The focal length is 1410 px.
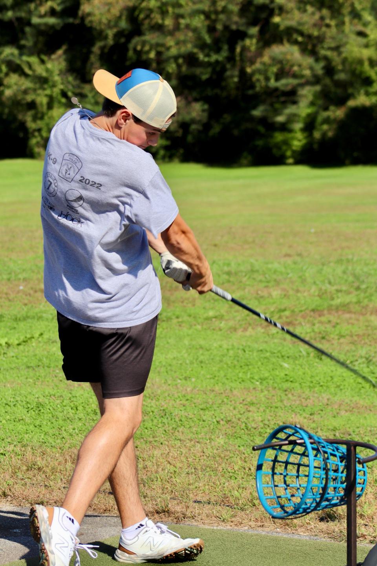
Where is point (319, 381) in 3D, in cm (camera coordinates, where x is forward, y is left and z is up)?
(1103, -103, -77)

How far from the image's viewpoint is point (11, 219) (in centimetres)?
3195

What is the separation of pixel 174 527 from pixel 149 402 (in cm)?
346

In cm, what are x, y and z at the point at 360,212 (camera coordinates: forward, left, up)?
(3387, -415, 171)

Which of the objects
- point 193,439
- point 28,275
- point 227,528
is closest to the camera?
point 227,528

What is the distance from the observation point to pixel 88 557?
19.7 ft

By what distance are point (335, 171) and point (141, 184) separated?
210ft

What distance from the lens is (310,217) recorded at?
32187 millimetres

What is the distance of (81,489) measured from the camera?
16.8 feet

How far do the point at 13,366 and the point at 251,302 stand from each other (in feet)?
15.9

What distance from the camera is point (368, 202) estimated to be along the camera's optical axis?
38.5 metres

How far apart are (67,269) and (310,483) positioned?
5.79 ft

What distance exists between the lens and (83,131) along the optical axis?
5383 millimetres

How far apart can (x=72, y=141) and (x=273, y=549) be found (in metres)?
1.98

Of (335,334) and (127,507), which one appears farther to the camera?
(335,334)

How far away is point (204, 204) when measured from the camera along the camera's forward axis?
4053 centimetres

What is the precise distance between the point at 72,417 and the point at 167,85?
4.28 m

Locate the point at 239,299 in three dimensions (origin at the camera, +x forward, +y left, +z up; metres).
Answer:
(16.12, -0.59, -0.19)

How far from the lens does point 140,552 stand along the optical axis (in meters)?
5.82

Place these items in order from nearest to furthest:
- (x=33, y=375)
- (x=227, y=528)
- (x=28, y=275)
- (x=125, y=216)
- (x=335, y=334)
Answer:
(x=125, y=216), (x=227, y=528), (x=33, y=375), (x=335, y=334), (x=28, y=275)

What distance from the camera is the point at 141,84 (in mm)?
5285

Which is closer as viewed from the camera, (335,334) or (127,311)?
(127,311)

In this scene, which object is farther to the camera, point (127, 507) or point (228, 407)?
point (228, 407)
